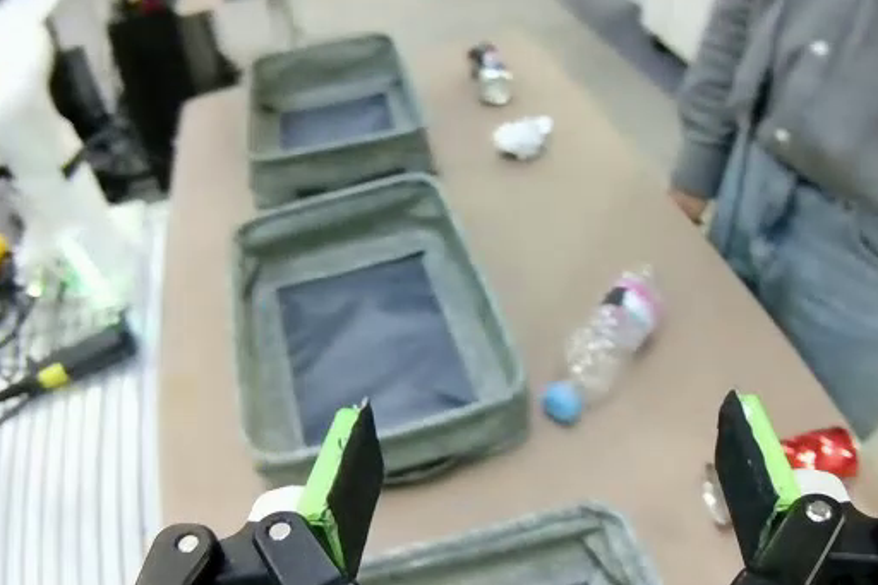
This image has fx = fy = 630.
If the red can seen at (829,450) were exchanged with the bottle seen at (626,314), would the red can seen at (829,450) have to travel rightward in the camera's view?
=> no
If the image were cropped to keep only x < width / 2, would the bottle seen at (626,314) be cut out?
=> yes
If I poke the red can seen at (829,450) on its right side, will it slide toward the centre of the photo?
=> yes
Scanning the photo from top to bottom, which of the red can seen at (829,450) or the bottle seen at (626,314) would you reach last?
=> the red can
